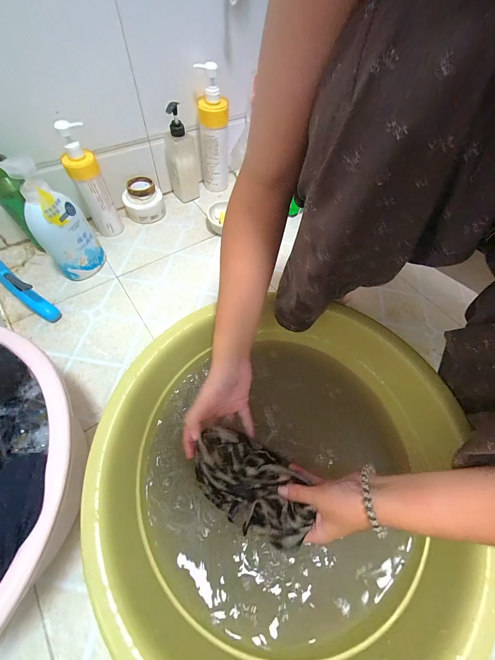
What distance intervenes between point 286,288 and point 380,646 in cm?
39.4

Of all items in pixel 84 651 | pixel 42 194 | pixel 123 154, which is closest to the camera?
pixel 84 651

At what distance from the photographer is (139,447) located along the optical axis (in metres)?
0.352

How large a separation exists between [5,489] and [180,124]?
784mm

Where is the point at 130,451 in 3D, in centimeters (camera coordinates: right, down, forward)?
(-15.1, 15.6, 33.8)

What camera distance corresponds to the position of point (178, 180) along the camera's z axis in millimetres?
737

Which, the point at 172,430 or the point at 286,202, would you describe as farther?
the point at 172,430

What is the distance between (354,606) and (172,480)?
0.850 ft

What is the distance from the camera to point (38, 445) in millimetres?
309

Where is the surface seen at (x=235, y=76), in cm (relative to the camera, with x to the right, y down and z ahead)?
(-3.3, -67.9, 70.3)

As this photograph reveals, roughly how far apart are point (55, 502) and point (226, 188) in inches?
33.78

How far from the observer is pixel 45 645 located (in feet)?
1.104

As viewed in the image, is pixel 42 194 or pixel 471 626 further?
pixel 42 194

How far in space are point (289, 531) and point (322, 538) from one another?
0.039m

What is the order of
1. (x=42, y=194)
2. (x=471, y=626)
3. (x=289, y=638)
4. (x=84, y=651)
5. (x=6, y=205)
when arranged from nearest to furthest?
(x=471, y=626) < (x=289, y=638) < (x=84, y=651) < (x=42, y=194) < (x=6, y=205)

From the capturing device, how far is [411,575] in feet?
0.995

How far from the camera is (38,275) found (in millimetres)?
620

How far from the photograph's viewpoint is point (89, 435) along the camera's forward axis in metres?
0.456

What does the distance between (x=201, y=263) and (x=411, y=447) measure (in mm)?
573

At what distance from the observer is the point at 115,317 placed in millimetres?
566

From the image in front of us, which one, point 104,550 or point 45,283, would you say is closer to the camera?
point 104,550

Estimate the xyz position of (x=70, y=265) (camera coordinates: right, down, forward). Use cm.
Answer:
(-38.6, -14.1, 57.2)

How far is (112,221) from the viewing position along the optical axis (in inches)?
26.77
